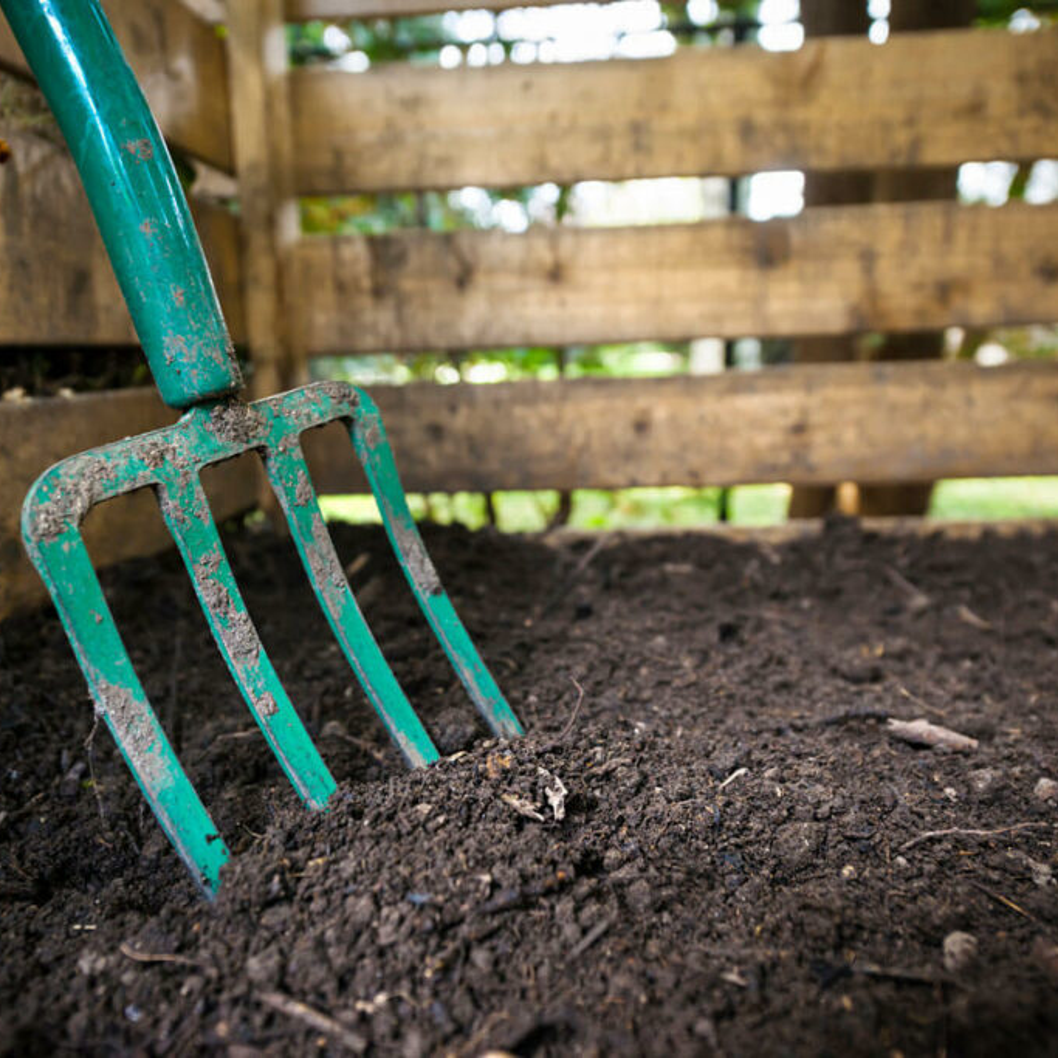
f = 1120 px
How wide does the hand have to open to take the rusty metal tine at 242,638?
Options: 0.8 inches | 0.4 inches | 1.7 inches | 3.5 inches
0.8 inches
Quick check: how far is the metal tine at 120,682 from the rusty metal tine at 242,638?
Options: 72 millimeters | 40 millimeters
72 millimeters
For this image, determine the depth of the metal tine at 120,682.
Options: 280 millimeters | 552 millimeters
552 millimeters
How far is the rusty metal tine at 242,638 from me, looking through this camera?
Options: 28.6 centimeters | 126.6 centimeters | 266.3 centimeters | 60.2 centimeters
60.2 centimeters
